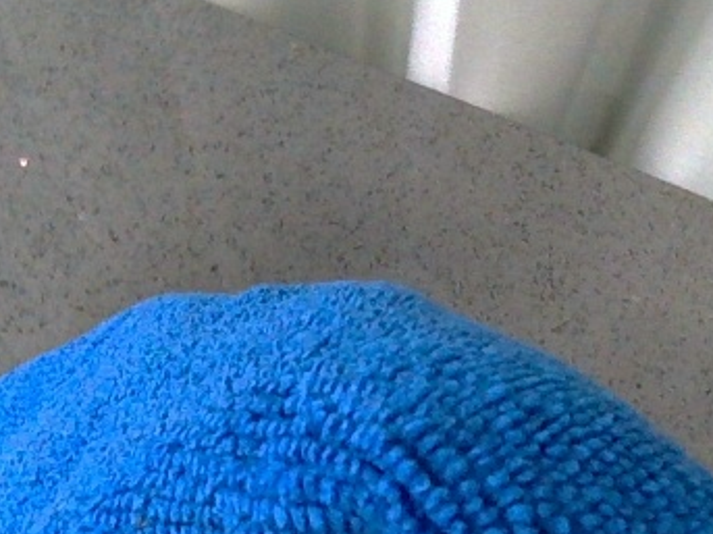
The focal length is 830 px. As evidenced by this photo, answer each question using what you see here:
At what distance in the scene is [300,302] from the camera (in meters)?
0.094

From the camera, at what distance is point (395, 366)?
7.5cm

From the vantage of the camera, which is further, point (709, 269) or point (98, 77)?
point (98, 77)

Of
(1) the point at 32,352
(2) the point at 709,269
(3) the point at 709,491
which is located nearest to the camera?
(3) the point at 709,491

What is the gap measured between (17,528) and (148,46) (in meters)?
0.421

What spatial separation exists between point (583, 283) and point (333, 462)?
1.164 ft

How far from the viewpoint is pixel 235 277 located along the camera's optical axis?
40.2 cm

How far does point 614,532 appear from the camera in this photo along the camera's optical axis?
0.063 meters

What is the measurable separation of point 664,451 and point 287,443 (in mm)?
33

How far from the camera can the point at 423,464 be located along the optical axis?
66 millimetres

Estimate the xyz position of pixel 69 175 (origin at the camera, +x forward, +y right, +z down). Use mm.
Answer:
(430, -145, -45)

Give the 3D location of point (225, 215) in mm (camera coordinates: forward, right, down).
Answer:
(420, -65, -25)

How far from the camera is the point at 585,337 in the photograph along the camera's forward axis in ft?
1.279

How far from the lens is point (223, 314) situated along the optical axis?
0.335ft

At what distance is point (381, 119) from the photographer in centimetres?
45.6

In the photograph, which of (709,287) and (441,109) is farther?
(441,109)

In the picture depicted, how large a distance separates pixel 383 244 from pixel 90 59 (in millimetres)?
197

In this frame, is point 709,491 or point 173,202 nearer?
point 709,491

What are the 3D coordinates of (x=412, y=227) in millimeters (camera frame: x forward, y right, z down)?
(419, 28, -19)

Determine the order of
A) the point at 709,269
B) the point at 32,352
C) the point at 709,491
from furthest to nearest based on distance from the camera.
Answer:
the point at 709,269 → the point at 32,352 → the point at 709,491

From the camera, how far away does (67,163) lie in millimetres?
434

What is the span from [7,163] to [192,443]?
0.395 m
